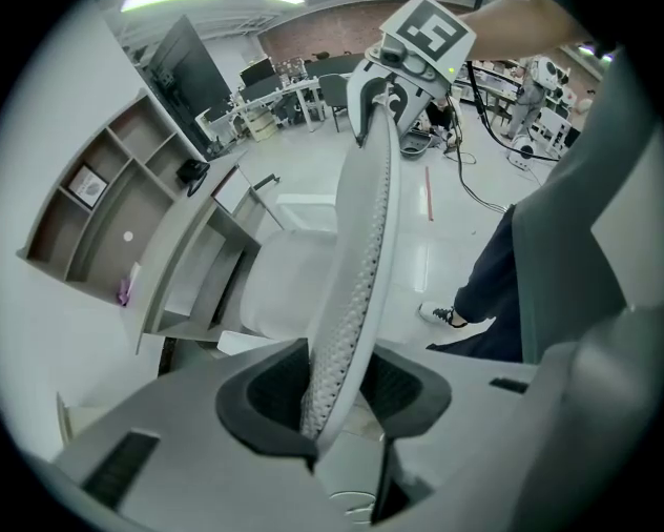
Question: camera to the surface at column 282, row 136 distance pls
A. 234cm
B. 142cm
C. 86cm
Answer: A

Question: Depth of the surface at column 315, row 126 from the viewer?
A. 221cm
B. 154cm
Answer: A

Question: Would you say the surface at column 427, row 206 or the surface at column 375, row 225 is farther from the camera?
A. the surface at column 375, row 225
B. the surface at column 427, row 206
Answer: B

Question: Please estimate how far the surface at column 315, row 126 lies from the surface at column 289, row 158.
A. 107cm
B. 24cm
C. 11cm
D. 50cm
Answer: A

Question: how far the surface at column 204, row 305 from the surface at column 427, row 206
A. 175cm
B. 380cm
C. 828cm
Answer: A

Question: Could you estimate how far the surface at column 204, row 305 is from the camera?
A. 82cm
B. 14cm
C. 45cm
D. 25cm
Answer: A

